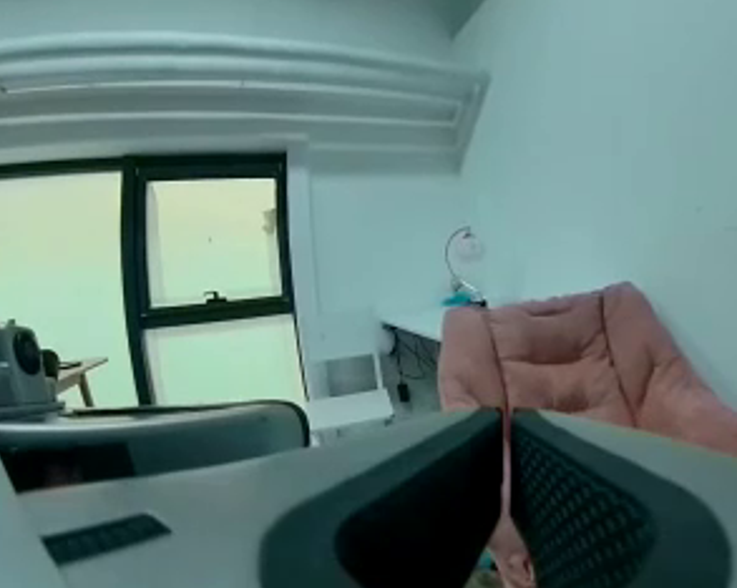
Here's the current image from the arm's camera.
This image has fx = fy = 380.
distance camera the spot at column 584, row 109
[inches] About 45.6 inches from the camera.
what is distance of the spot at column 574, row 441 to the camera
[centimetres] It's roughly 8.6 centimetres from the lens.
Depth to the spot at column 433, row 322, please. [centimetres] It's 165.3 centimetres away.
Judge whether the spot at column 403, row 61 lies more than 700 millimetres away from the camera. yep
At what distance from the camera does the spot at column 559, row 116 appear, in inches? Depth: 51.2 inches.
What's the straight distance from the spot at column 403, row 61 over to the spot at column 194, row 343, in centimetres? Just about 182.2 centimetres.
